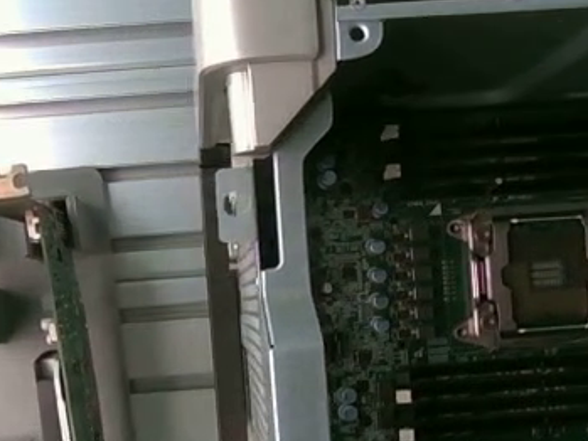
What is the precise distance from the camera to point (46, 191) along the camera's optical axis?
35.6cm

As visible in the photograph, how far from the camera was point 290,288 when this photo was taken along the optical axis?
0.719 feet

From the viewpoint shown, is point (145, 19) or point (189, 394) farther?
point (145, 19)

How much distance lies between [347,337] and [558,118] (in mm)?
163

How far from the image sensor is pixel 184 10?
1.261ft

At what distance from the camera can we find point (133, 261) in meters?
0.364

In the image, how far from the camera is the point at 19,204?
25.6 cm

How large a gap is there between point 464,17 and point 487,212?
0.161 metres

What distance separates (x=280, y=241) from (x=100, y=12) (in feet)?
0.740

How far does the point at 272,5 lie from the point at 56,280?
0.150m

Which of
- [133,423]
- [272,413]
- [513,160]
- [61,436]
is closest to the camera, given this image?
[272,413]

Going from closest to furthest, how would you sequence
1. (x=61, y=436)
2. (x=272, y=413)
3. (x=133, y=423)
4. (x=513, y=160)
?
(x=272, y=413), (x=61, y=436), (x=133, y=423), (x=513, y=160)

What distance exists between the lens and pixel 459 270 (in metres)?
0.367

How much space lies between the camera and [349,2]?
8.58 inches

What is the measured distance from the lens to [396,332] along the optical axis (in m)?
0.358

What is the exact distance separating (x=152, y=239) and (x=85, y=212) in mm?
41

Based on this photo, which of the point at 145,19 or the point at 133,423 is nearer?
the point at 133,423

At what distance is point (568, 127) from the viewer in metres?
0.382

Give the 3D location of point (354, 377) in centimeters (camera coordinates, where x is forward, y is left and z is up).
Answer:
(35.3, -3.2, -8.4)

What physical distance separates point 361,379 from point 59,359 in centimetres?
16.1

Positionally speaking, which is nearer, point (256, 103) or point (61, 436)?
point (256, 103)

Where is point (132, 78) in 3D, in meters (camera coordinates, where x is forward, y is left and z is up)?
(0.376, 0.091, 0.080)

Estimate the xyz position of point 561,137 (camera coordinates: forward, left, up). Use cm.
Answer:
(38.1, -14.2, 4.3)
